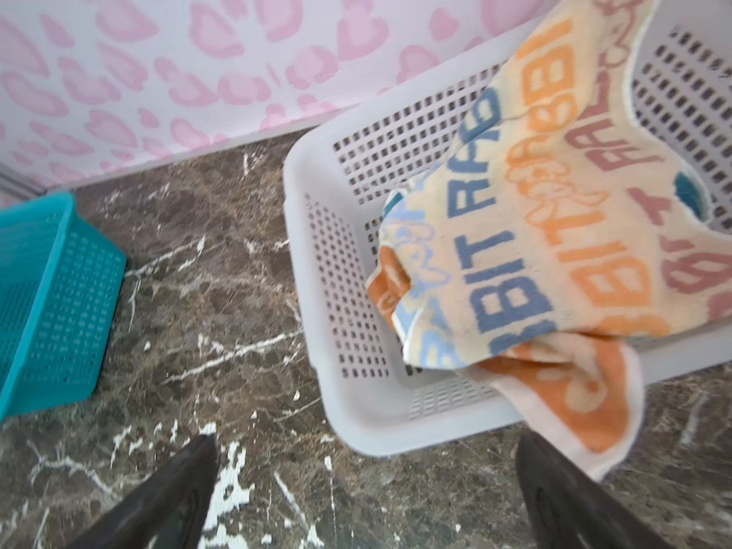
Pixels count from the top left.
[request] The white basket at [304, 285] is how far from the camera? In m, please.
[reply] 0.244 m
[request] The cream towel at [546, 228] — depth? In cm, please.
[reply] 22.1 cm
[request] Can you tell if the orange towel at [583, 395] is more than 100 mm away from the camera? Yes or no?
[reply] yes
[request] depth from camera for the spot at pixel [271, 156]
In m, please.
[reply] 0.453 m
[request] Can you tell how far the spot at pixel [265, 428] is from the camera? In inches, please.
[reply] 12.7 in
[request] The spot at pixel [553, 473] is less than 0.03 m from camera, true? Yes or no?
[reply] no
